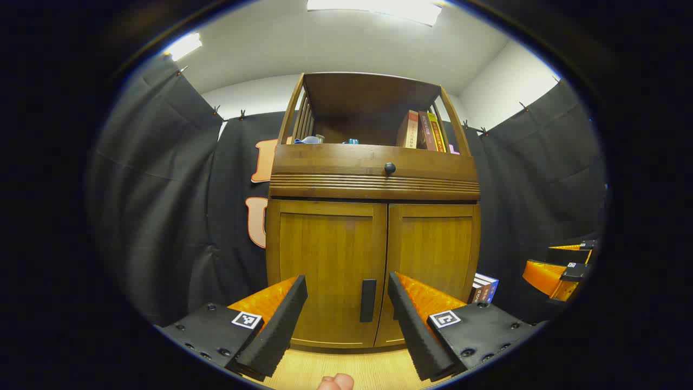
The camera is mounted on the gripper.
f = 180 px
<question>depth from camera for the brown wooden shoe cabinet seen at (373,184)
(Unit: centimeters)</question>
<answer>40.6 cm.</answer>
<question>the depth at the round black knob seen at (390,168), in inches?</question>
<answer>15.7 in.</answer>
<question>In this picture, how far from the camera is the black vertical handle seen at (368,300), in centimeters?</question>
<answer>32.7 cm.</answer>
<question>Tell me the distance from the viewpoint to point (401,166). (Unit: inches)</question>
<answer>16.6 in.</answer>
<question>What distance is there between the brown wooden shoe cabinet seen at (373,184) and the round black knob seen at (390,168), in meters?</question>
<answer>0.060 m.</answer>
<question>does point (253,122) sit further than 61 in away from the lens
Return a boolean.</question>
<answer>False</answer>
